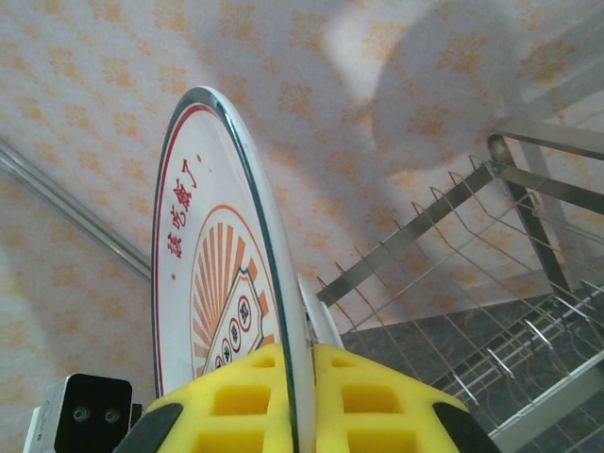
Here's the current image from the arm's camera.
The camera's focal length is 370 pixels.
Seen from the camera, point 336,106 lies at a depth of fifty-two centimetres.
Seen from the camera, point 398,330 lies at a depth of eighty centimetres.
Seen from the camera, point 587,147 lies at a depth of twenty-nine centimetres.
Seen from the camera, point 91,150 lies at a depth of sixty-nine centimetres.
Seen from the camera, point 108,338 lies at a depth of seventy-eight centimetres.
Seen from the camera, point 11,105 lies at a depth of sixty-six centimetres.
